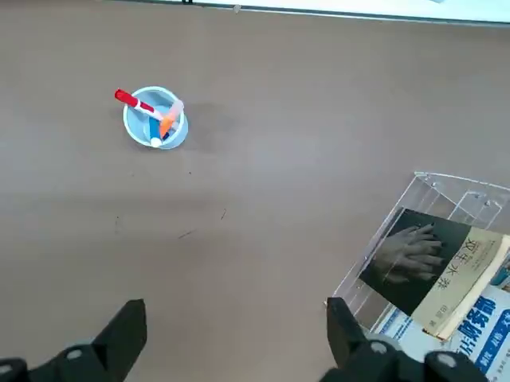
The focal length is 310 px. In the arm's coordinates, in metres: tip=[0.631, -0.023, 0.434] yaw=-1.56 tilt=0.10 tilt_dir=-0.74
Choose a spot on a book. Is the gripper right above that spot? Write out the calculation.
Book: at (433, 264)
Spot straight below the gripper: (236, 212)
Offset right in the image ~ 0.299 m
Offset up in the image ~ -0.070 m
Image right, in the arm's axes = (cos(yaw), sin(yaw)) = (cos(-1.56), sin(-1.56)) = (0.011, -1.000)
Image up, in the arm's axes = (-sin(yaw), cos(yaw)) = (1.000, 0.011)
Move = offset right * image right + offset up * image up = 0.299 * (0.011, -1.000) + (-0.070) * (1.000, 0.011) = (-0.067, -0.300) m
Goal = tip + move = (0.631, -0.023) + (-0.067, -0.300) = (0.564, -0.323) m
Distance to move = sqrt((-0.067)**2 + (-0.300)**2) = 0.307 m
Lined up (within 0.02 m)? 0.307 >= 0.02, so no
